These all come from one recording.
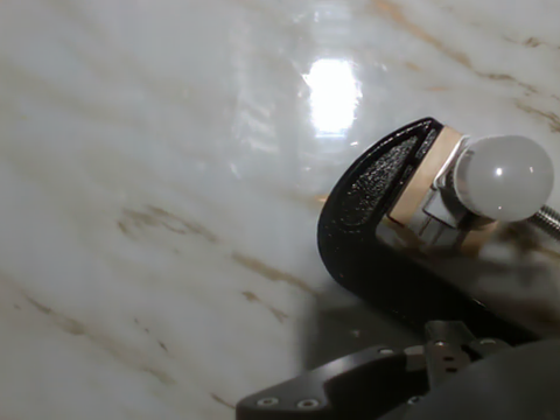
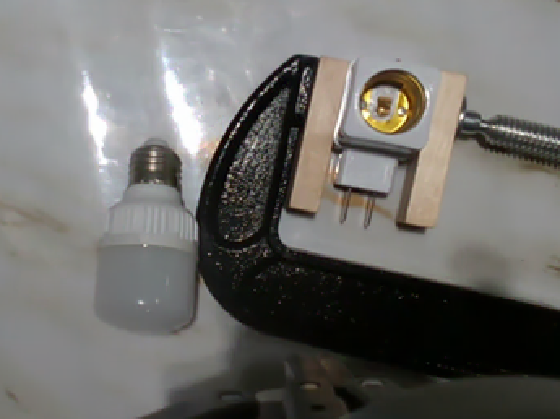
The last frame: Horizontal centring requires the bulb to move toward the right.
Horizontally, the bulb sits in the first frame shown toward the right.
